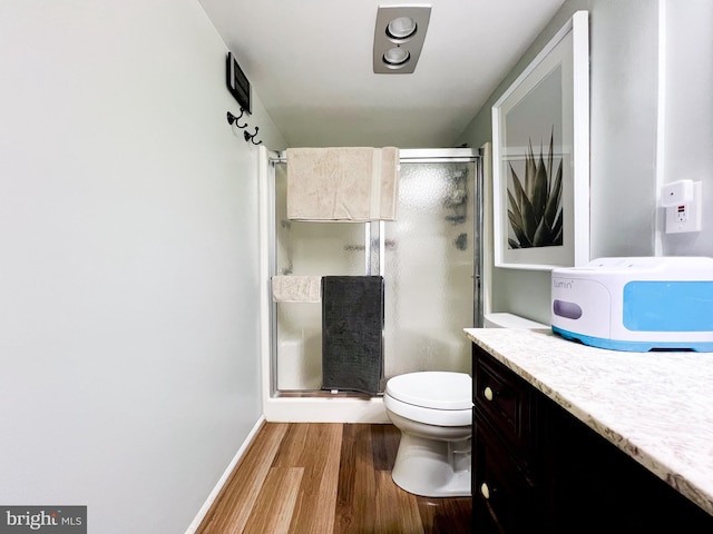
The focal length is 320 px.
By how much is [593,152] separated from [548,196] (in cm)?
24

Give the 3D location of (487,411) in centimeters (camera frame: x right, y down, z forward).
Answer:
(38, 42, 94)

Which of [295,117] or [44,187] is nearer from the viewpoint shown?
[44,187]

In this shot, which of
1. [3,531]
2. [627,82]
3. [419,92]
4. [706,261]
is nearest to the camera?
[3,531]

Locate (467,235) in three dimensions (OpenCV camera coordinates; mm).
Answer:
(749, -215, 2168)

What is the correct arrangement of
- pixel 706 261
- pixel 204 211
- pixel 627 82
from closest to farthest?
pixel 706 261
pixel 627 82
pixel 204 211

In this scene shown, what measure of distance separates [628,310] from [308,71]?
1.80m

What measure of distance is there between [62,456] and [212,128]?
124cm

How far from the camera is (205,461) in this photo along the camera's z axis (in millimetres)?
1315

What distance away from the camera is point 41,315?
647 mm

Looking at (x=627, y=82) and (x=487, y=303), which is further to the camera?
(x=487, y=303)

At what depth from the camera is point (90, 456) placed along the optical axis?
758mm

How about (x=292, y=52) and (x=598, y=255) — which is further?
(x=292, y=52)

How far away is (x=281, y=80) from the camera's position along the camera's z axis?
1857 mm

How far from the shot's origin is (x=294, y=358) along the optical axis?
7.31ft

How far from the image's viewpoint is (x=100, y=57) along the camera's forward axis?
802 mm

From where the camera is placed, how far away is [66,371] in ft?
2.29

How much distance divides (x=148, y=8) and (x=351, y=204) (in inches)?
47.8

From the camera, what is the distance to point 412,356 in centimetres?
221

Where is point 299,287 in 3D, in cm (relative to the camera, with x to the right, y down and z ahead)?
(-37, 13, 206)

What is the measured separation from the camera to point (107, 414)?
81 cm

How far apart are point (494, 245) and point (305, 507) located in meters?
1.68

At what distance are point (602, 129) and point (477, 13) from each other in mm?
724
